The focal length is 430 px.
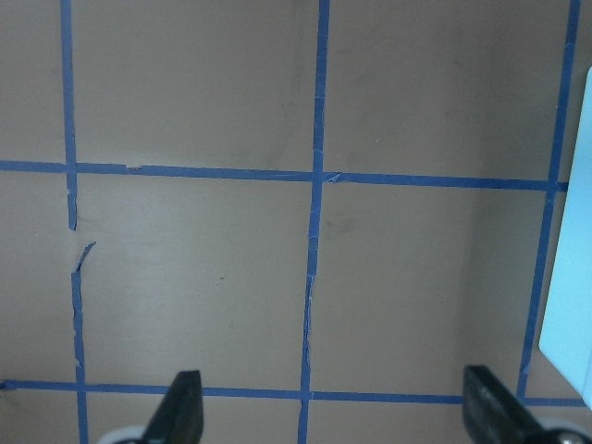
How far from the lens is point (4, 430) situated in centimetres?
48.4

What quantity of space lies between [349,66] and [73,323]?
39.0 centimetres

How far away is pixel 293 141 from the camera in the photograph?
424 millimetres

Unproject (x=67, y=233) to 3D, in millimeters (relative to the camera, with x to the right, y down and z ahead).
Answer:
(-236, 12, 441)

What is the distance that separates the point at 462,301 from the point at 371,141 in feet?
0.641

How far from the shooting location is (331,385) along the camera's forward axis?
0.473m

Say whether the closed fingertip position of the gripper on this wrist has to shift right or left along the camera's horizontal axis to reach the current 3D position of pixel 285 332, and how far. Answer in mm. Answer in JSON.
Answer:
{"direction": "left", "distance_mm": 25}

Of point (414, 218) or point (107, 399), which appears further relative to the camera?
point (107, 399)

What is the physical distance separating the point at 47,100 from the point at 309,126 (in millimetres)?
256

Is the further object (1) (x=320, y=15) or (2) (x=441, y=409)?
(2) (x=441, y=409)

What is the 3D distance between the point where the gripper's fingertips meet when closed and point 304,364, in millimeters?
324

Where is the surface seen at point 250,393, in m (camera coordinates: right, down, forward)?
(-0.053, 0.189, 0.475)

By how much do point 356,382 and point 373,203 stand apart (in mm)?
198

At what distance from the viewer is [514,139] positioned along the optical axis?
42.4cm

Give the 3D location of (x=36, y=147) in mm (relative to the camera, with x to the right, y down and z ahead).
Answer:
(-259, -74, 425)

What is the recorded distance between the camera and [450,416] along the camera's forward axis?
0.480 m

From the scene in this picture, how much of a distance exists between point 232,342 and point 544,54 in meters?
0.425

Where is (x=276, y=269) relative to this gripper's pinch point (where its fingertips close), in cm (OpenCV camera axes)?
(-3.4, -0.8, 28.9)

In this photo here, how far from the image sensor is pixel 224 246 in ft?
1.456

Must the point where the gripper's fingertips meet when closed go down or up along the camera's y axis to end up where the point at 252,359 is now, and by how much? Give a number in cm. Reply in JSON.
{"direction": "down", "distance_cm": 9.1}

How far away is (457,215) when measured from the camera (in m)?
0.439

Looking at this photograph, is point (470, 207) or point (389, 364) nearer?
point (470, 207)

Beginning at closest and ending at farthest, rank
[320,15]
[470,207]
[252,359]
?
[320,15] < [470,207] < [252,359]

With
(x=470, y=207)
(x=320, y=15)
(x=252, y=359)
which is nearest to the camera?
(x=320, y=15)

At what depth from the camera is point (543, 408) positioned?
1.571 ft

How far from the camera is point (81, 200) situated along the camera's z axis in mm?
435

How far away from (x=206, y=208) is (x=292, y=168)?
0.096m
